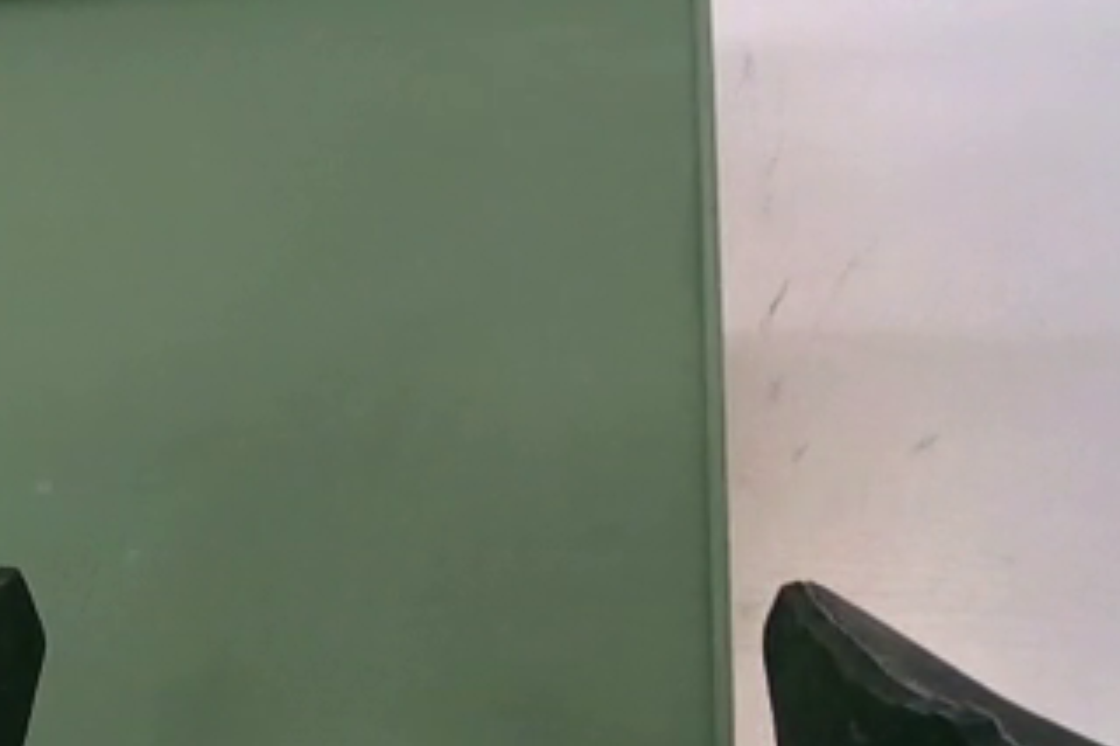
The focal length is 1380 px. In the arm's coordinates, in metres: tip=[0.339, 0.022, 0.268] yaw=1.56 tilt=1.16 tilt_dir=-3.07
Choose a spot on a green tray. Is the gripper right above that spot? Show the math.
Green tray: at (232, 278)
Going straight down, the gripper lands at: (454, 652)
Gap right in the image ≈ -0.034 m
Gap up in the image ≈ 0.055 m
Image right, in the arm's axes = (cos(yaw), sin(yaw)) = (cos(1.56), sin(1.56)) = (0.011, 1.000)
Image up, in the arm's axes = (-sin(yaw), cos(yaw)) = (-1.000, 0.011)
Move = gap right × image right + gap up × image up = -0.034 × (0.011, 1.000) + 0.055 × (-1.000, 0.011) = (-0.055, -0.033) m
Target = tip + move = (0.339, 0.022) + (-0.055, -0.033) = (0.284, -0.011) m
Distance to move = √((-0.055)² + (-0.033)²) = 0.064 m
Lined up (within 0.02 m)? 0.064 ≥ 0.02, so no
